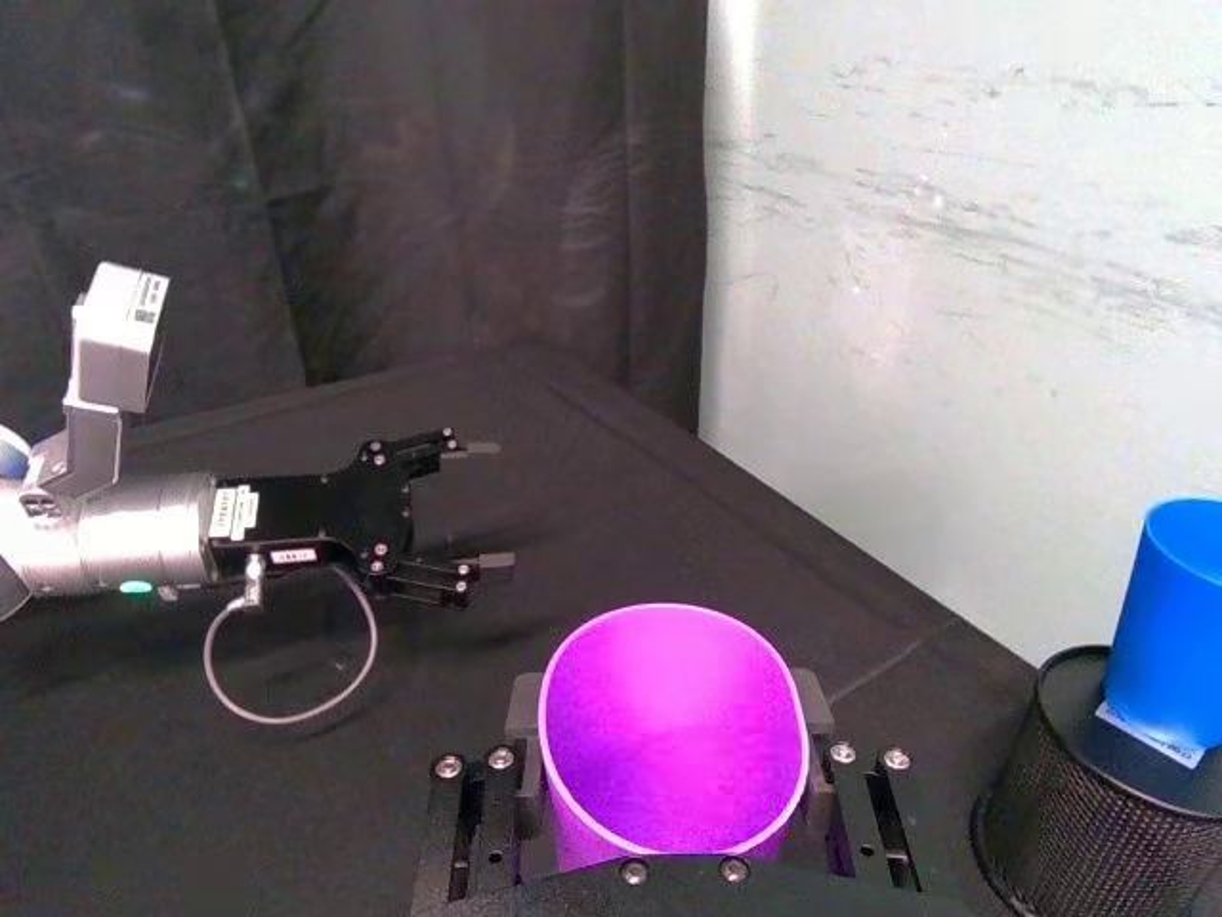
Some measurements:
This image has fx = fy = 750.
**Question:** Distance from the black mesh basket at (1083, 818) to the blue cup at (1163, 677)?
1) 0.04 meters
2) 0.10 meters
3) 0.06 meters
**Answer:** 3

